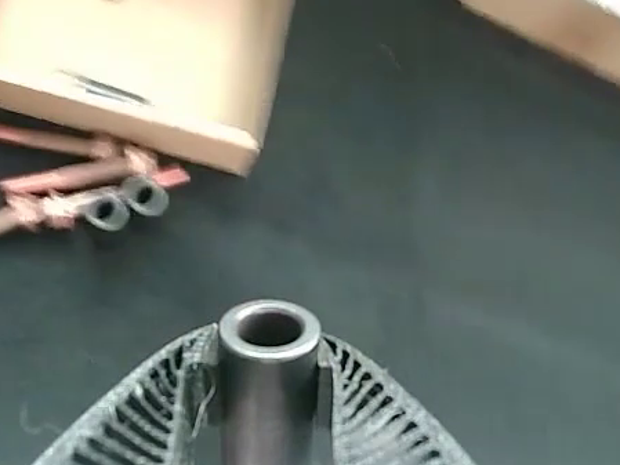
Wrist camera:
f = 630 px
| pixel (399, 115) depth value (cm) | 40.7 |
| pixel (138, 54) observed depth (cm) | 35.8 |
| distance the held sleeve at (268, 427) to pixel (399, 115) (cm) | 31.4 |
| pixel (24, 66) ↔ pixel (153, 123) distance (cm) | 8.6 |
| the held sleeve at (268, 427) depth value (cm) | 12.1 |
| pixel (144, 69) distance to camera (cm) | 35.7 |
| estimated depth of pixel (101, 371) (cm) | 31.0 |
